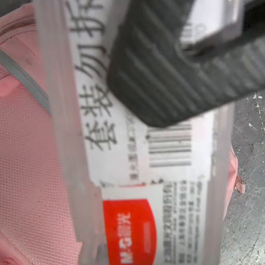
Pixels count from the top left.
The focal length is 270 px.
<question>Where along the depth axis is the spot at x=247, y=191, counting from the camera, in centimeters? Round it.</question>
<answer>28 centimeters.</answer>
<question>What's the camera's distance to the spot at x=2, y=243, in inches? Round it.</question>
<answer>9 inches.</answer>
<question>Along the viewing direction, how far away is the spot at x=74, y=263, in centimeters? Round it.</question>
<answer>21 centimeters.</answer>
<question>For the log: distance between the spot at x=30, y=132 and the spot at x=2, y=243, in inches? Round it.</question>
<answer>3 inches.</answer>
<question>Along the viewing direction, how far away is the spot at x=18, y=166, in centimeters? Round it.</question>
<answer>23 centimeters.</answer>
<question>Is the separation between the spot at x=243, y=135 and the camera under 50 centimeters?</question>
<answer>Yes.</answer>
